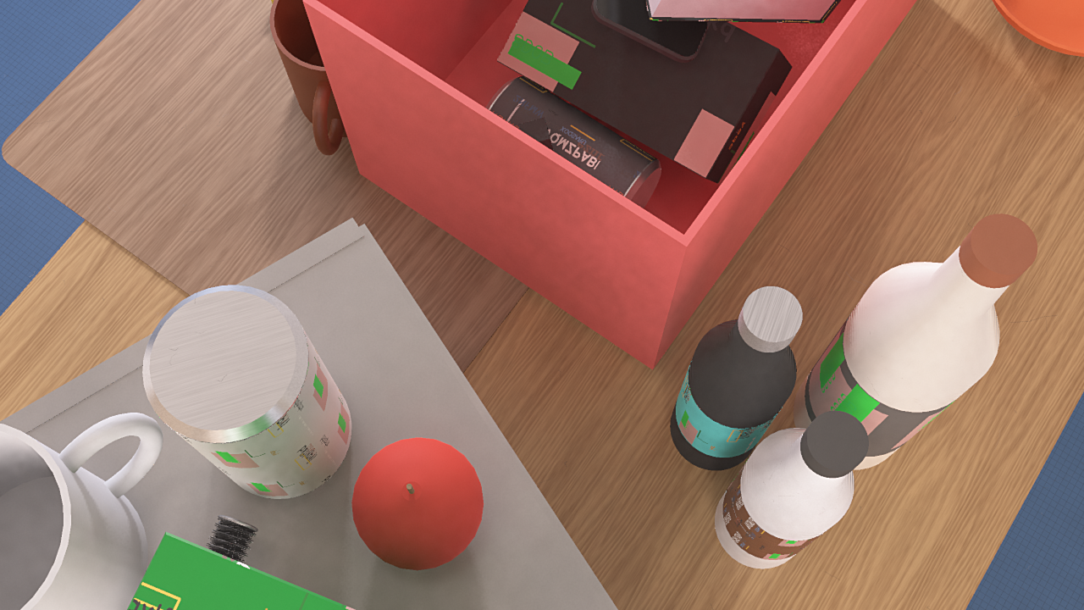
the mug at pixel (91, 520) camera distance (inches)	19.8
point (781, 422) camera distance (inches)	32.6
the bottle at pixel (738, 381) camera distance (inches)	26.1
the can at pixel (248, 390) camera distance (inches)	18.7
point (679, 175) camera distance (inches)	34.9
